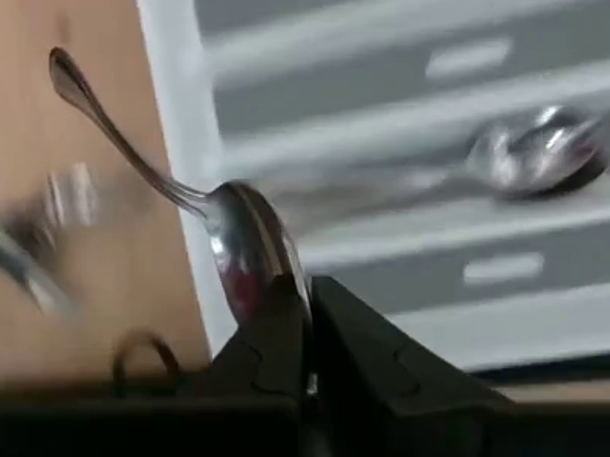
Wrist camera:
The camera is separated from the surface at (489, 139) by 10.5in.
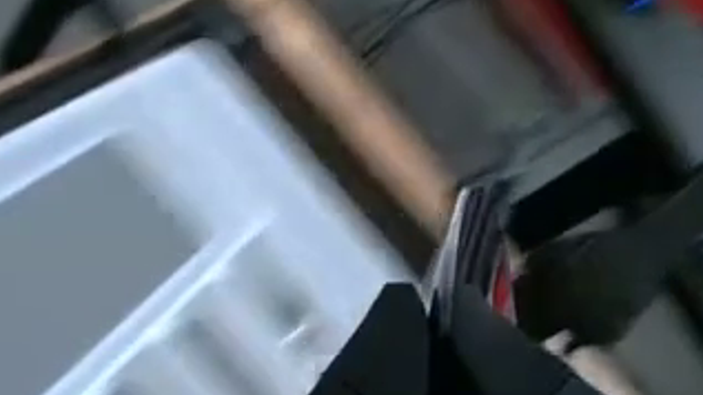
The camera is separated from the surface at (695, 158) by 36.9in.
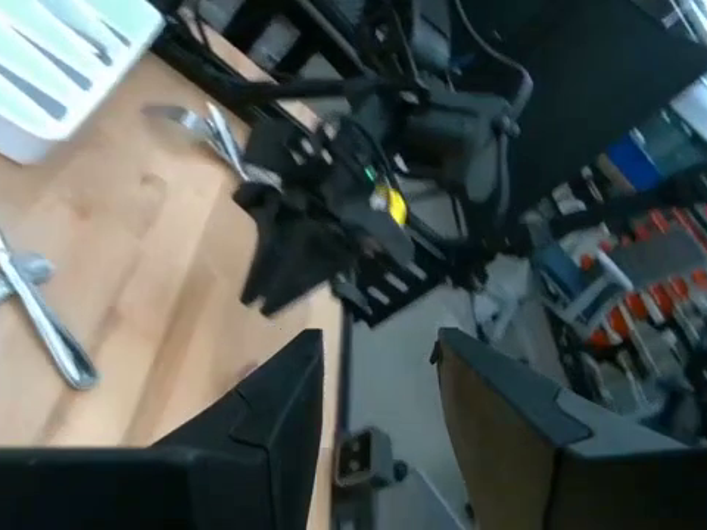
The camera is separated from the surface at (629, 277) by 98.9in.
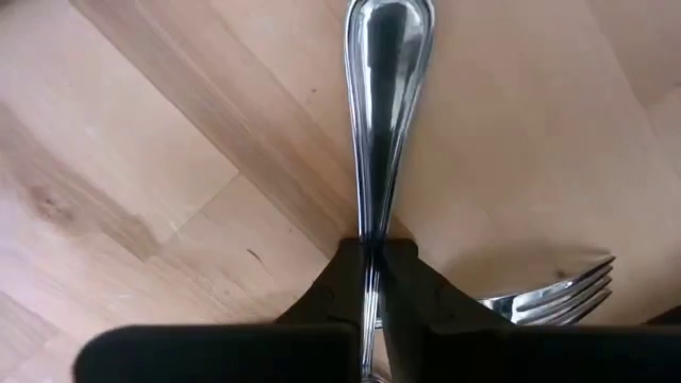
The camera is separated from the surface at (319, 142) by 3.1in.
